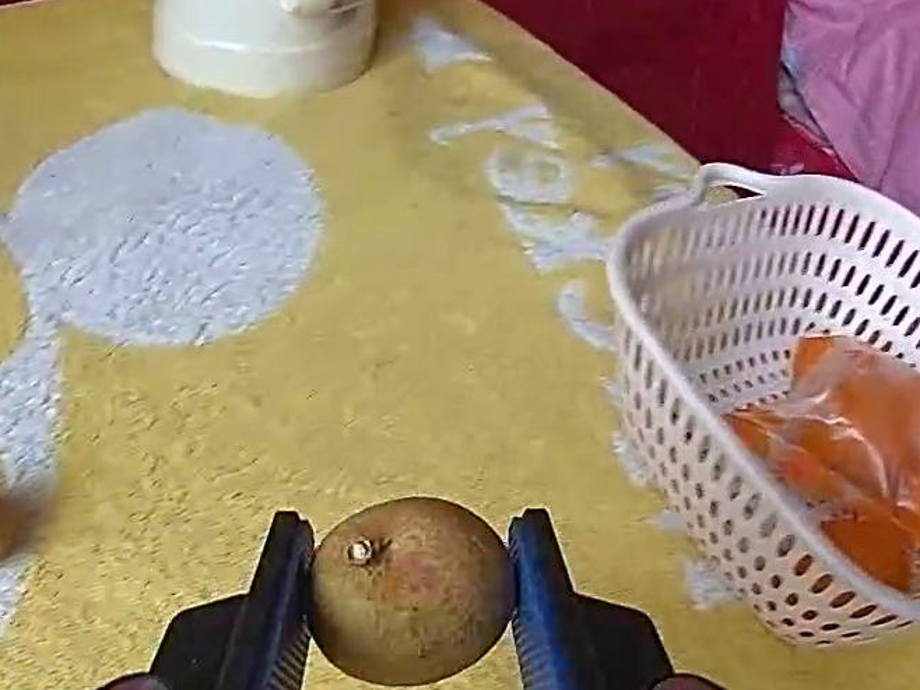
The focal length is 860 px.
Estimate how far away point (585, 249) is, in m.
0.367
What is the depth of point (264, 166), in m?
0.374
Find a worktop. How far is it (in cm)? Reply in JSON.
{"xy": [169, 235], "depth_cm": 33.3}
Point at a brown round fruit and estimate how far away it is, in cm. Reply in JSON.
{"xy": [408, 585], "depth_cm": 10.7}
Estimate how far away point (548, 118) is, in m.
0.449
